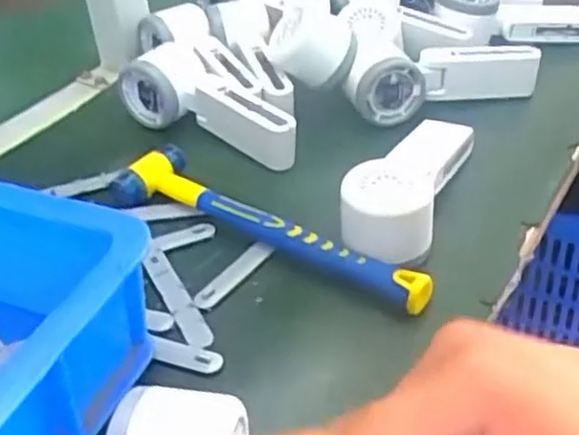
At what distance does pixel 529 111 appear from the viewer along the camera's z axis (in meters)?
0.646

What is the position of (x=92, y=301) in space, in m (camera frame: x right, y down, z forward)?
(-0.090, 0.038, 0.348)

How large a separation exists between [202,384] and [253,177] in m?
0.201

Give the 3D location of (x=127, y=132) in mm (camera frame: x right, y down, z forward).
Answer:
(-134, -70, 630)

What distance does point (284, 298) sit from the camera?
46.9 centimetres

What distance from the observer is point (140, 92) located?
2.056ft

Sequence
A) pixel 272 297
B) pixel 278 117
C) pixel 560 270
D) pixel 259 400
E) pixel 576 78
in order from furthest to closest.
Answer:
1. pixel 560 270
2. pixel 576 78
3. pixel 278 117
4. pixel 272 297
5. pixel 259 400

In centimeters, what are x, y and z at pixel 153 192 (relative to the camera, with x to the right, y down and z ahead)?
(-9.8, -1.8, 54.8)

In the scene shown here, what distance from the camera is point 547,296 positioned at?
110.0cm

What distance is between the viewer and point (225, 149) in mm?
600

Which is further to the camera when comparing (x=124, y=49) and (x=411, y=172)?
(x=124, y=49)

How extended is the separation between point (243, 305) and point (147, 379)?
7.4 cm

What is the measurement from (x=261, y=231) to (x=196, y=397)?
0.163 meters

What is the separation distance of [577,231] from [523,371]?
0.852m

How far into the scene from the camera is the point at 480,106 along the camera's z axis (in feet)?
2.105

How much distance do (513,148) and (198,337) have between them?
12.82 inches

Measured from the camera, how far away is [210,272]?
1.680 ft

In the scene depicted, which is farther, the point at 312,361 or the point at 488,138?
the point at 488,138

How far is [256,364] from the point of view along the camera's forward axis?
42.9 centimetres

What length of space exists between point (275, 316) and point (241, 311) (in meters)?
0.022

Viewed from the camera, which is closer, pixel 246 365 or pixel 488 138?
pixel 246 365

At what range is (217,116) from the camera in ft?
1.968

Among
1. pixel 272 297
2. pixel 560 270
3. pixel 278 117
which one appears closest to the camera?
pixel 272 297
